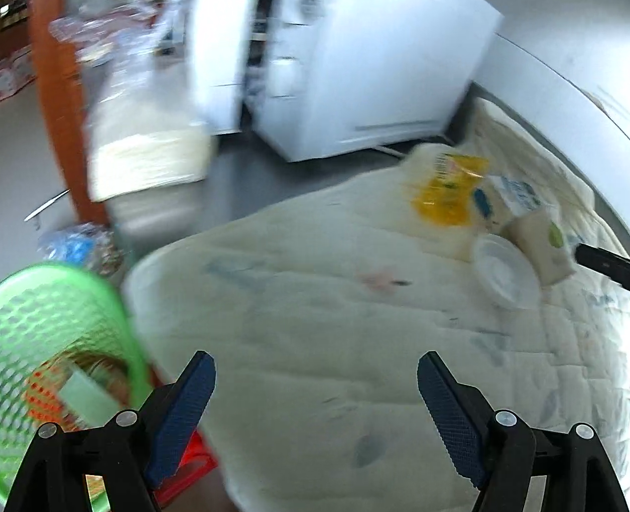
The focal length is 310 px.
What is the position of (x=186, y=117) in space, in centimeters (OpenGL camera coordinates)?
(-11.4, 12.5, -23.7)

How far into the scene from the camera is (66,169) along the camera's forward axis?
750mm

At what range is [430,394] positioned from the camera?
93 mm

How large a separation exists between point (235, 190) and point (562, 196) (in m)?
0.43

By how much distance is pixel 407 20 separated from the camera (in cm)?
20.4

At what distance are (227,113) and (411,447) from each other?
0.34 metres

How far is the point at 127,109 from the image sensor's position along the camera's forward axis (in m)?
0.22

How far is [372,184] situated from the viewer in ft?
1.05

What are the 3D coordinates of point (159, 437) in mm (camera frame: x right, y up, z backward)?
(-40, -45, -60)

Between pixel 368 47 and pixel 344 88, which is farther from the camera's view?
pixel 344 88

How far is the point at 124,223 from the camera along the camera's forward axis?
228mm

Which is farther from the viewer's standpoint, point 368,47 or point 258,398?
point 368,47

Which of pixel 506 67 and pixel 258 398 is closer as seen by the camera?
pixel 258 398

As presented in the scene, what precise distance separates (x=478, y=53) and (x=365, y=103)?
20.3 cm

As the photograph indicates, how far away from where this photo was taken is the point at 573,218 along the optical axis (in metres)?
0.33

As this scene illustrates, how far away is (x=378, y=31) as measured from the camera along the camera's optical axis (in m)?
0.20

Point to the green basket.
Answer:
(5,311)

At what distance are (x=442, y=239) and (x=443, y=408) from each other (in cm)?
24.1
